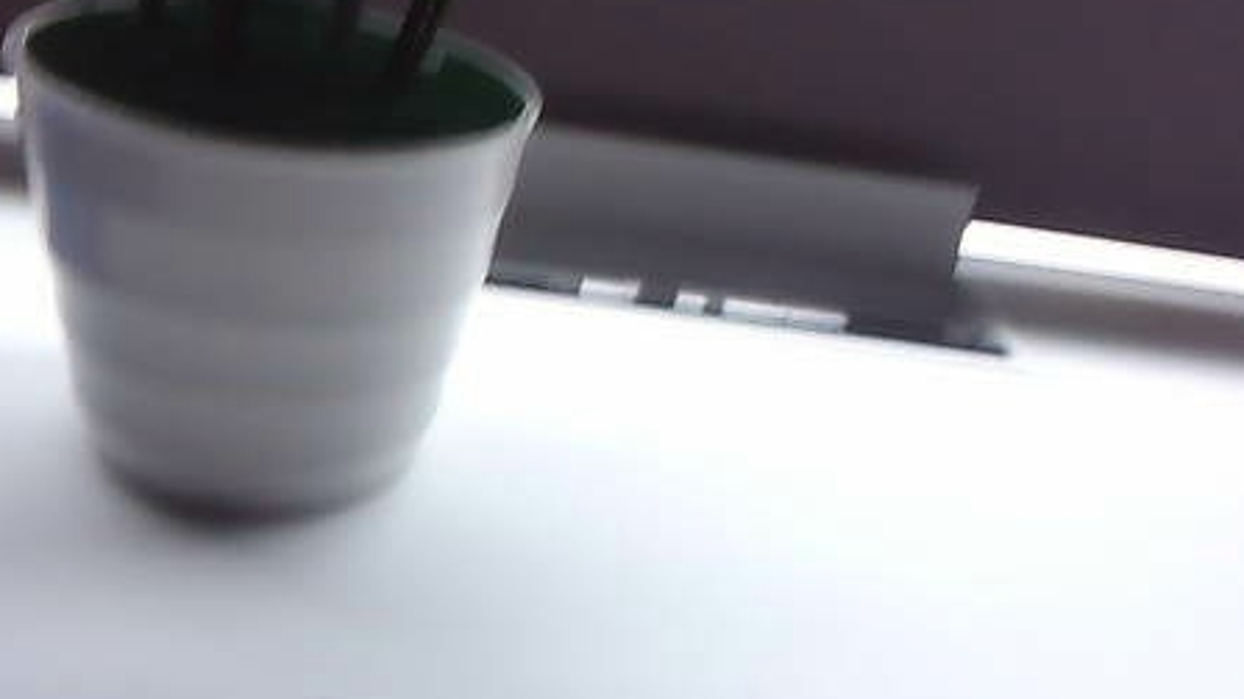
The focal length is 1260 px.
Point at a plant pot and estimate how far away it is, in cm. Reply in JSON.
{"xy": [262, 291], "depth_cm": 34.8}
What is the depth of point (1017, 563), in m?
0.45
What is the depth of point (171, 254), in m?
0.34
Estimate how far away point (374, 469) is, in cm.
41.1
